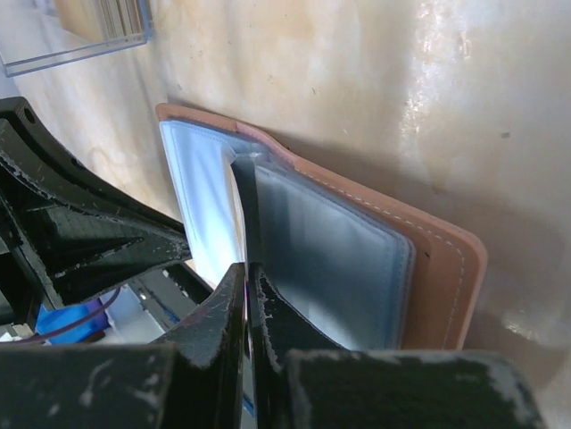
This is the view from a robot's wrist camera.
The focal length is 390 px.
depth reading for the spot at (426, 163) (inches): 3.8
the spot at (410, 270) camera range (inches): 4.0
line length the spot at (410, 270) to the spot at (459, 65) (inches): 2.0
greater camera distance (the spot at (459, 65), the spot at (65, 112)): spot at (65, 112)
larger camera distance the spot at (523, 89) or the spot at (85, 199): spot at (85, 199)
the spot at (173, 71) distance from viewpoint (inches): 6.8
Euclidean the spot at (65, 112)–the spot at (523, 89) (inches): 16.2
